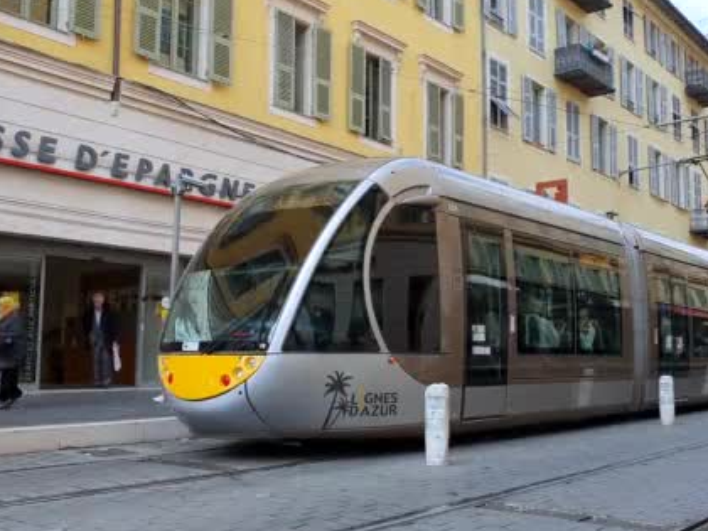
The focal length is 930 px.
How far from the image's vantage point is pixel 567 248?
486 inches

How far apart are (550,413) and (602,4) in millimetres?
23231

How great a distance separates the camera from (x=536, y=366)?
1129cm

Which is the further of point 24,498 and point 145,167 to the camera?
point 145,167

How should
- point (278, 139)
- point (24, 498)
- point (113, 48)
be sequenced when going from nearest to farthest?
point (24, 498)
point (113, 48)
point (278, 139)

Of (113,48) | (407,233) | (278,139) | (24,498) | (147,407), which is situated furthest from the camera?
(278,139)

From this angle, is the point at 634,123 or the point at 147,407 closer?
the point at 147,407

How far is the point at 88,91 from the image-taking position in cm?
1544

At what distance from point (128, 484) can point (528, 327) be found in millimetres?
5460

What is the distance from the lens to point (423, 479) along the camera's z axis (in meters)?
7.96

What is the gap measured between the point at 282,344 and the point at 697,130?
124 feet

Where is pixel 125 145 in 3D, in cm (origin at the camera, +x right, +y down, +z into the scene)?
(-388, -203, 1599)

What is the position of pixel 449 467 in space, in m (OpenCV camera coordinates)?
(0.89, 1.89, 8.67)

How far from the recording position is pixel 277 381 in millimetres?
8414

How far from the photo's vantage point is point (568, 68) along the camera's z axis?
95.3ft

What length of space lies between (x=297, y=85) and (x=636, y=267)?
859 centimetres

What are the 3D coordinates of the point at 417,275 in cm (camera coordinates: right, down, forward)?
(65, 10, 961)

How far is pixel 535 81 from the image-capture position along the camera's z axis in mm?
28115

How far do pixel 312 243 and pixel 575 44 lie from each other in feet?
75.8

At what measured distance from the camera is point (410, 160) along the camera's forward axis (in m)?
10.2

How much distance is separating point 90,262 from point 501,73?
14.5 meters

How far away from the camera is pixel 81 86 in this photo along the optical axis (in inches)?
603

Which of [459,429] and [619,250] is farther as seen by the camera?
[619,250]
